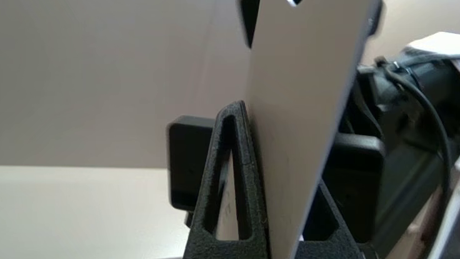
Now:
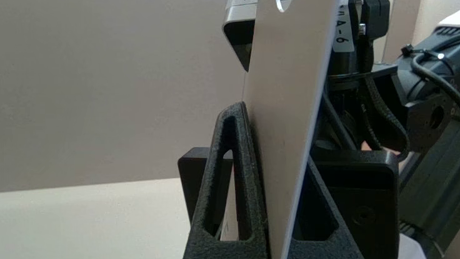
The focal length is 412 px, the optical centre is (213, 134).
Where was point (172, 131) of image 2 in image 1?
[119, 119]
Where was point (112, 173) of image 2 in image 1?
[50, 156]
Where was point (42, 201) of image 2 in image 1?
out of view
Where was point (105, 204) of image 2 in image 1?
[39, 188]
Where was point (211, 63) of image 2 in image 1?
[167, 56]
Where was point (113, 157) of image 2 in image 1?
[53, 140]
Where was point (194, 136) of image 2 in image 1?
[146, 128]
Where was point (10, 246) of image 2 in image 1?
out of view
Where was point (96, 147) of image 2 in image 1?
[36, 127]
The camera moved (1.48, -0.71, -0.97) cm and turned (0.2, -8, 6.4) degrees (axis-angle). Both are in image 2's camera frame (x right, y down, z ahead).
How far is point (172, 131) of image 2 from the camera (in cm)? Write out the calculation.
In image 1: (119, 119)
Lens distortion: small
Without the rotation = (119, 119) rotated by (-0.2, 8, -6.4) degrees = (177, 128)
Disparity in x = 177 - 172 = 5 px, too small to triangulate
Depth by eye ≈ 115.4 cm
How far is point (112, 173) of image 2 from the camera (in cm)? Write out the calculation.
In image 1: (50, 156)
Lens distortion: small
Without the rotation = (50, 156) rotated by (-0.2, 8, -6.4) degrees = (117, 171)
Disparity in x = 117 - 112 = 5 px, too small to triangulate
Depth by eye ≈ 112.0 cm
